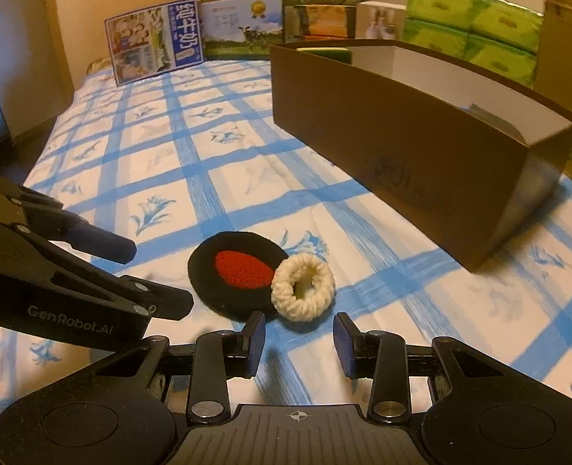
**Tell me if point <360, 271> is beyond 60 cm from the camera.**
no

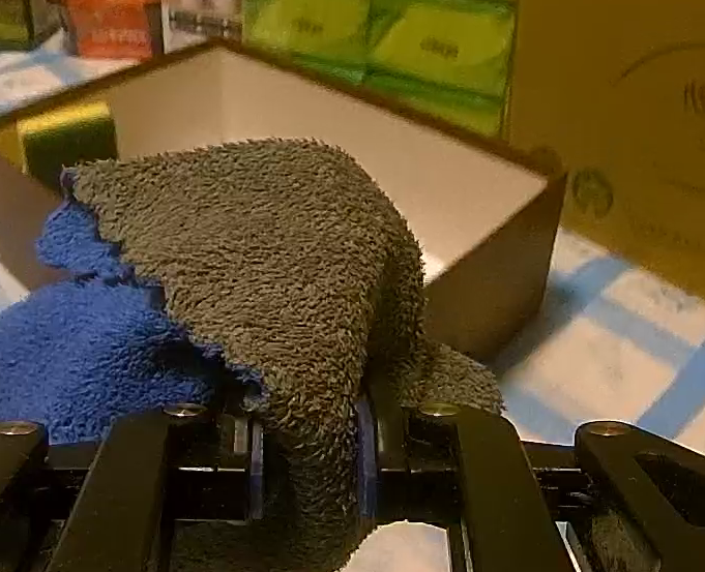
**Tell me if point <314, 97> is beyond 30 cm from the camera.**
yes

